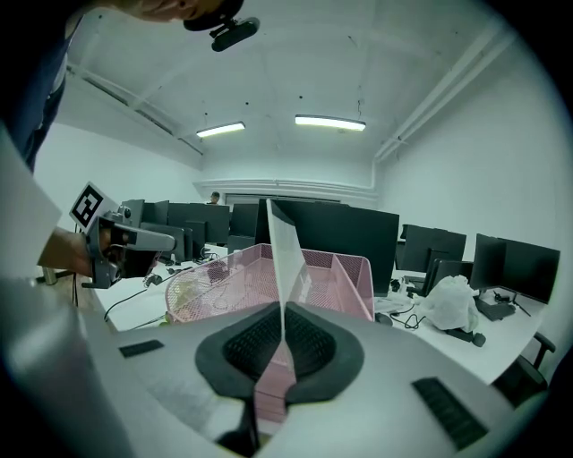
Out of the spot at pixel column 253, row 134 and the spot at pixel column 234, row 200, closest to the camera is the spot at pixel column 253, row 134.
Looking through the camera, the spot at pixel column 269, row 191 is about 3.37 metres away.
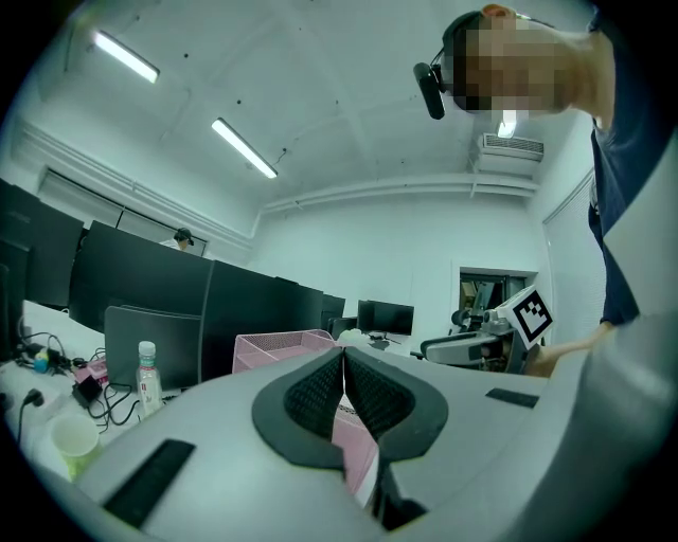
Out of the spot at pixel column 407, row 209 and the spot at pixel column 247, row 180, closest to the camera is the spot at pixel column 407, row 209.
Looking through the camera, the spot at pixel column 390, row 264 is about 2.19 metres away.
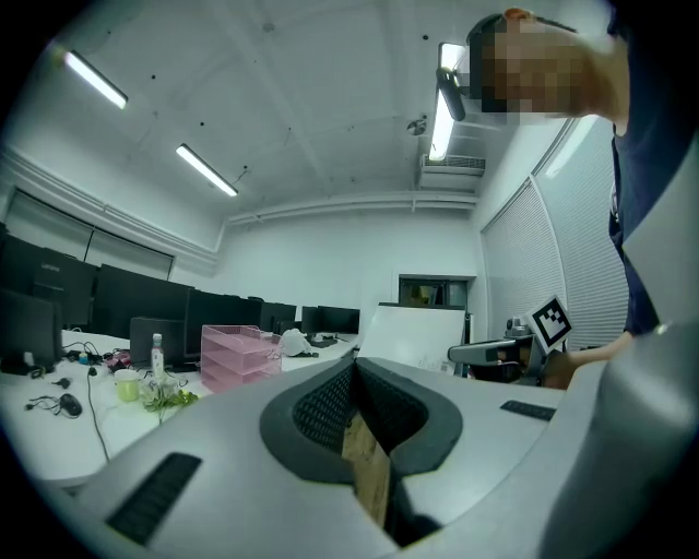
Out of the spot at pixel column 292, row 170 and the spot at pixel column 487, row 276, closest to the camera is the spot at pixel column 487, row 276.
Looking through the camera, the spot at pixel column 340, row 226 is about 2.83 metres away.
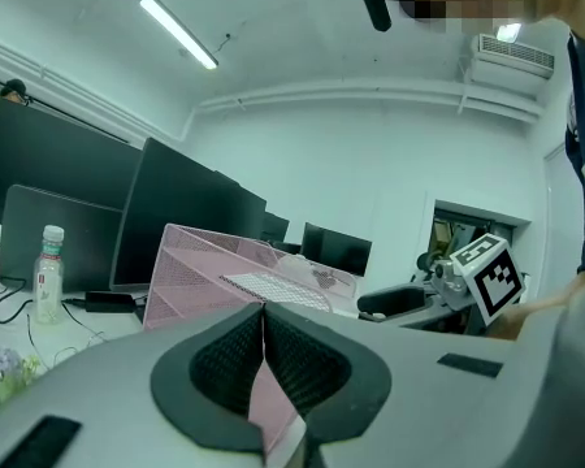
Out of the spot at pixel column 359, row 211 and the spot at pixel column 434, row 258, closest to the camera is the spot at pixel column 434, row 258.
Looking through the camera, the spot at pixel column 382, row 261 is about 1.96 metres away.
